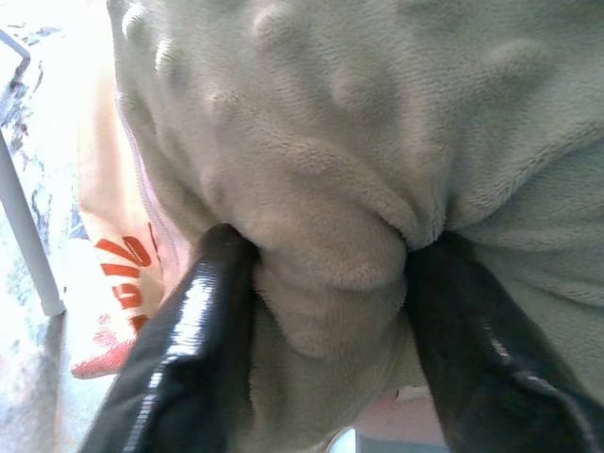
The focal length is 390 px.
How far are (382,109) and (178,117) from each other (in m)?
0.042

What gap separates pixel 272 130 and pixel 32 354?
1.743 feet

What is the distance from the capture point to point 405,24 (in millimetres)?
61

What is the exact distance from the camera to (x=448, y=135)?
0.214 ft

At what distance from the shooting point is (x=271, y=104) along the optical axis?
0.222ft

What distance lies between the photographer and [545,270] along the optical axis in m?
0.085

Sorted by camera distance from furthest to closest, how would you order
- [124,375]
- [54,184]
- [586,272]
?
[54,184] > [586,272] > [124,375]

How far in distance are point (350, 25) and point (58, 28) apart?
101.2 centimetres

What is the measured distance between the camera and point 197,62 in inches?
2.85

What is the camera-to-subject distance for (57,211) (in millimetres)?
582

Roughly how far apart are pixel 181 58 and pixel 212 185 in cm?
2.5

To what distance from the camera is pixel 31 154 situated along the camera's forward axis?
66.3 centimetres

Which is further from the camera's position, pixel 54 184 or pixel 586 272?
pixel 54 184

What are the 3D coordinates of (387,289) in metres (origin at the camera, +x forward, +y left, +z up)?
(0.077, -0.017, -0.013)

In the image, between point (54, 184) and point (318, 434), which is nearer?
point (318, 434)

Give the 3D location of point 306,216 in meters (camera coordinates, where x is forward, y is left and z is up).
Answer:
(0.071, -0.001, 0.002)

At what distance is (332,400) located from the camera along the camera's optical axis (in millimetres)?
87

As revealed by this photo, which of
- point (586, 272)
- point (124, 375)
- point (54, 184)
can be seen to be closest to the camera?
point (124, 375)

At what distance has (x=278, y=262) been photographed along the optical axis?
0.076 metres

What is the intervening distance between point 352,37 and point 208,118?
0.098 ft

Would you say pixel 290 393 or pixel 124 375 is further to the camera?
pixel 290 393

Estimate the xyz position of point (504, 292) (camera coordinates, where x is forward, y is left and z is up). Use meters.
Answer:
(0.074, -0.039, -0.013)

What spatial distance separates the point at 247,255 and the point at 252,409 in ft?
0.112
